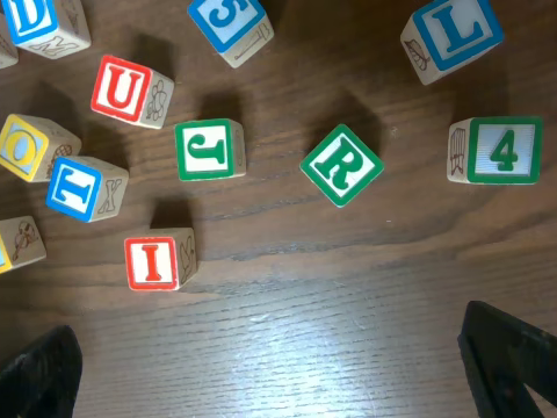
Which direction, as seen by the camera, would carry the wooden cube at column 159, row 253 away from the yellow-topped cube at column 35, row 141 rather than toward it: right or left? right
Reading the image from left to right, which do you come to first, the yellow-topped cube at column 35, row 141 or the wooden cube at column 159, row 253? the yellow-topped cube
